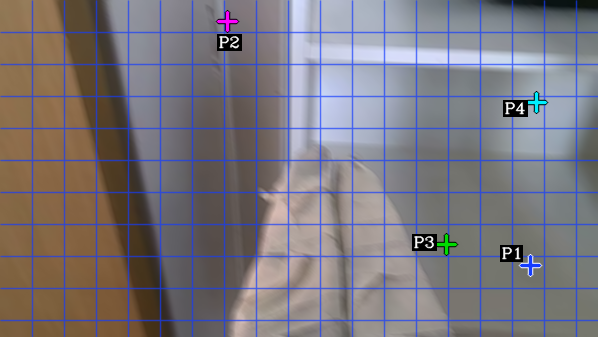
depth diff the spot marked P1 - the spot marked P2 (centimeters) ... 46
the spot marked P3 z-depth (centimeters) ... 93
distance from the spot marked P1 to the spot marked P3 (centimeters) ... 14
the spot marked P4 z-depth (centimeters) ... 103
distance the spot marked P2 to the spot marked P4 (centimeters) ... 77
